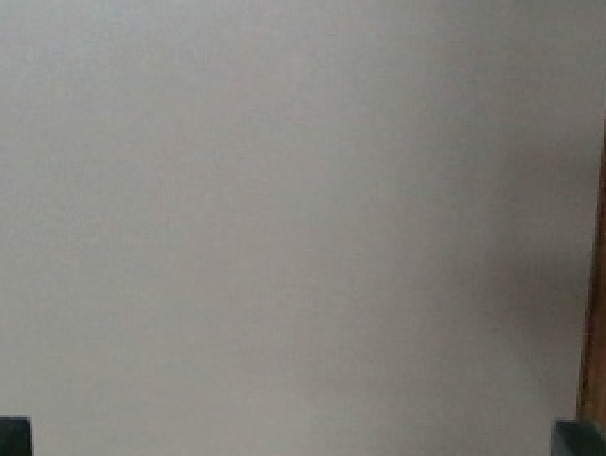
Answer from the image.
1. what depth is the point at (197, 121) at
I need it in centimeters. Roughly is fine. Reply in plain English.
The estimated depth of the point at (197, 121) from the camera is 63 cm.
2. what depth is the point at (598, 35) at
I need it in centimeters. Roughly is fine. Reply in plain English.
The estimated depth of the point at (598, 35) from the camera is 58 cm.
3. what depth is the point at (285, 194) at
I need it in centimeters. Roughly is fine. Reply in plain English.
The estimated depth of the point at (285, 194) from the camera is 64 cm.
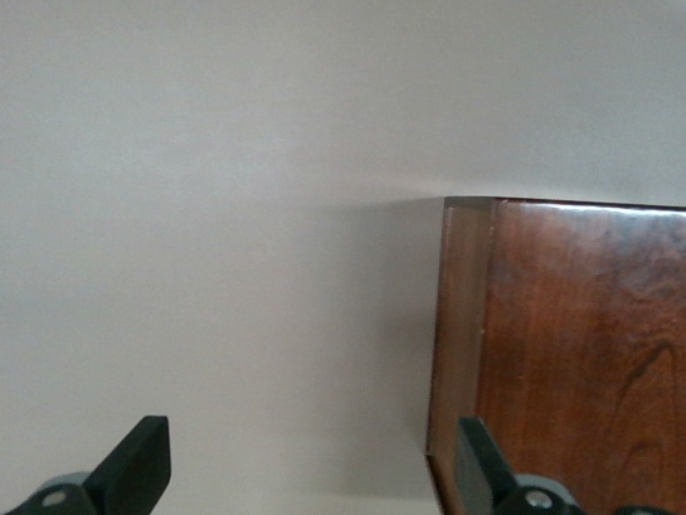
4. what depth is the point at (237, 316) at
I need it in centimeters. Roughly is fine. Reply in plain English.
The estimated depth of the point at (237, 316) from the camera is 63 cm.
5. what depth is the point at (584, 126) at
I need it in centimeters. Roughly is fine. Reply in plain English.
The estimated depth of the point at (584, 126) from the camera is 60 cm.
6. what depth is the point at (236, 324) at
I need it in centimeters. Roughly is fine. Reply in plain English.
The estimated depth of the point at (236, 324) from the camera is 63 cm.
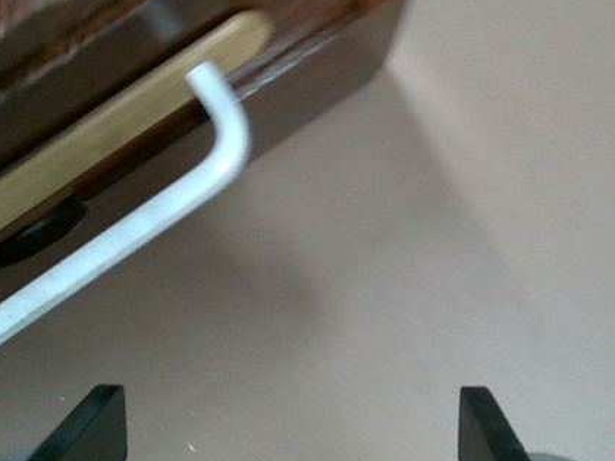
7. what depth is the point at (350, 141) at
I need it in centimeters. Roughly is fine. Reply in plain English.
The estimated depth of the point at (350, 141) from the camera is 32 cm.
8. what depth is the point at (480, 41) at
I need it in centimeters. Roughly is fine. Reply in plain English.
The estimated depth of the point at (480, 41) from the camera is 32 cm.
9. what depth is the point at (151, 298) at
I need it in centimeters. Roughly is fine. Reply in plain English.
The estimated depth of the point at (151, 298) from the camera is 31 cm.
